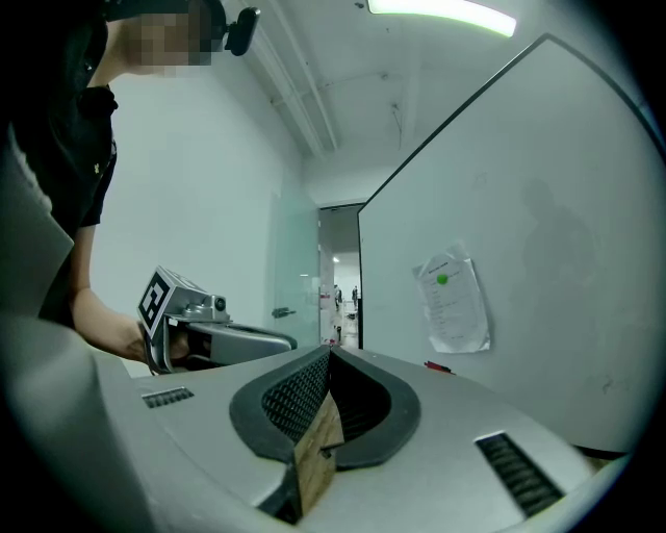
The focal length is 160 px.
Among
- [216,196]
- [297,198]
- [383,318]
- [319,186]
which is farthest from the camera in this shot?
[319,186]

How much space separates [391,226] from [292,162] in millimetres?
2169

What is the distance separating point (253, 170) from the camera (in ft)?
4.31

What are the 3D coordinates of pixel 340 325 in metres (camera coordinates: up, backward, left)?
(-1.239, -3.085, -0.147)

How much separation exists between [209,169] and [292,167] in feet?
4.79

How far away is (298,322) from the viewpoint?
1432 millimetres

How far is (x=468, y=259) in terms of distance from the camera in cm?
33.6

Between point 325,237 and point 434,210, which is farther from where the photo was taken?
point 325,237

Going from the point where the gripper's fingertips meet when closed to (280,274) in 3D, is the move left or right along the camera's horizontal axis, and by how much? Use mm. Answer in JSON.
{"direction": "left", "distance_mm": 435}

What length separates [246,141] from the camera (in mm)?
1194

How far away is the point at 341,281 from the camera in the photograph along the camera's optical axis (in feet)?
10.31

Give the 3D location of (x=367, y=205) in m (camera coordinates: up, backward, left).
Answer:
(0.350, -0.887, -0.203)

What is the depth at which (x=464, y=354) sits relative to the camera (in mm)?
311

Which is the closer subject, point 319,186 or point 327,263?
point 319,186

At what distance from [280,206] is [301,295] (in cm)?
87.2

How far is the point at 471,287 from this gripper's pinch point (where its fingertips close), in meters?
0.42

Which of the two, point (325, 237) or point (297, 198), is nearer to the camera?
point (297, 198)

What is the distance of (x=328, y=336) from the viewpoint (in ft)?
7.70

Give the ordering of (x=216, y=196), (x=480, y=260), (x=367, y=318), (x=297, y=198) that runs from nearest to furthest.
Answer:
(x=480, y=260) < (x=367, y=318) < (x=216, y=196) < (x=297, y=198)

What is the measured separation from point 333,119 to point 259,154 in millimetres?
1412

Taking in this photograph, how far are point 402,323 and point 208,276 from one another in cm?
115.3

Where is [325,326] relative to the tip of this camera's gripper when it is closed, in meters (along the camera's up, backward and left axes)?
(-0.889, -2.196, 0.121)

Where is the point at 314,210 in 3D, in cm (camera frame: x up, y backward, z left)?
(73.3, -206.3, 25.5)

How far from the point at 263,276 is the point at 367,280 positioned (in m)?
0.98

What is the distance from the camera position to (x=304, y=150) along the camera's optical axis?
2.38m

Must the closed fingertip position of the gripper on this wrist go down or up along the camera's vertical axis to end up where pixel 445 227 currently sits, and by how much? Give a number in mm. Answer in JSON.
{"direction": "up", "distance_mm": 165}

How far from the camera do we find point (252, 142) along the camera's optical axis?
127.8 centimetres
